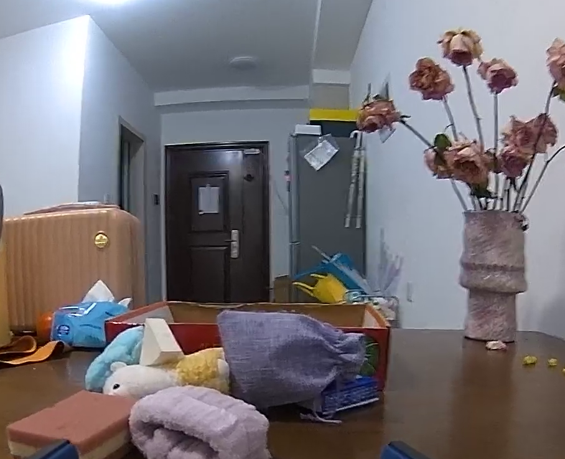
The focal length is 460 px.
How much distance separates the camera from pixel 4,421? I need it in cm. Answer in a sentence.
The camera sees pixel 4,421 at a depth of 34.2 cm.
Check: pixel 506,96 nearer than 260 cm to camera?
yes
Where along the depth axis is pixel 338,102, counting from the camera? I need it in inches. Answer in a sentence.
The distance from the camera to pixel 338,102 is 160.2 in.
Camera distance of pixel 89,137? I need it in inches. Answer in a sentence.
Relative to the camera, pixel 89,137 sits at a depth of 123.6 in.
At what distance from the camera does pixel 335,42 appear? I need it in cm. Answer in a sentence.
From the viewpoint of this photo, pixel 335,42 is 349.5 cm away.
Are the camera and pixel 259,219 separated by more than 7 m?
no
